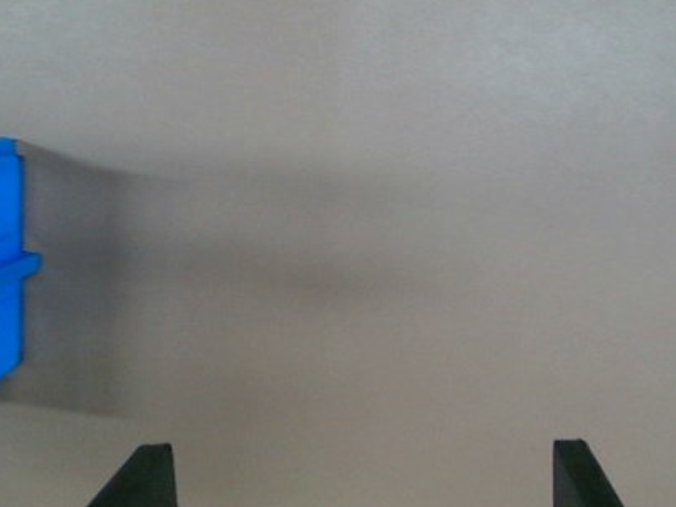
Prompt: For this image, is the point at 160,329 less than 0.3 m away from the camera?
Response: no

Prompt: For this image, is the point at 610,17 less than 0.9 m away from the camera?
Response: yes

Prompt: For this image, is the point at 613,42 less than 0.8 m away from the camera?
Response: yes

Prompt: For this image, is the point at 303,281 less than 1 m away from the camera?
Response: yes

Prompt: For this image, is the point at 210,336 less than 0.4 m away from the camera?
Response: no

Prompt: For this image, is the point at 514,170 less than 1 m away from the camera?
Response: yes

